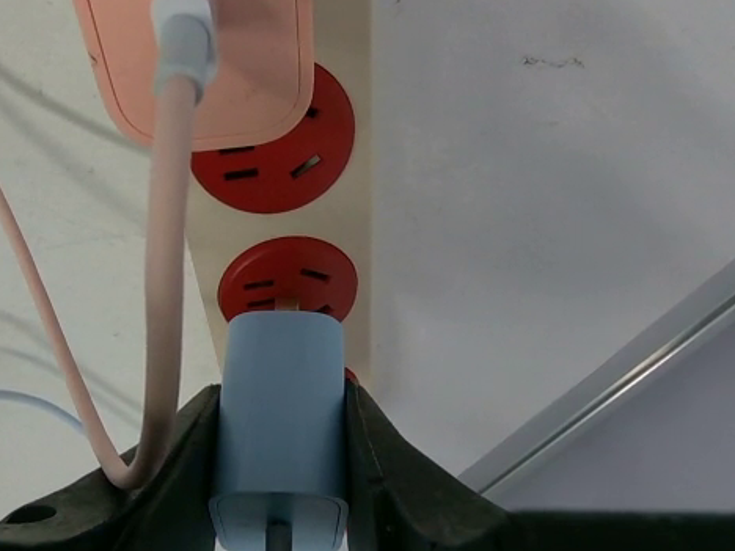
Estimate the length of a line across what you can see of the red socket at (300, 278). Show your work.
Real size ≈ 3.4 cm
Endpoints: (222, 278), (357, 278)
Apparent size = 357 − 222 = 135 px
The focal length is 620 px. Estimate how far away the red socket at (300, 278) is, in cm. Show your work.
Distance from the camera = focal length × real size ÷ apparent size = 620 × 3.4 ÷ 135 = 15.6 cm
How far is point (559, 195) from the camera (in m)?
0.193
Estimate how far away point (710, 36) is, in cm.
16.3
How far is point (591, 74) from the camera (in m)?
0.165
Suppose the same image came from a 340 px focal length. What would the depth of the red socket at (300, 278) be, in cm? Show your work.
Distance from the camera = focal length × real size ÷ apparent size = 340 × 3.4 ÷ 135 = 8.6 cm
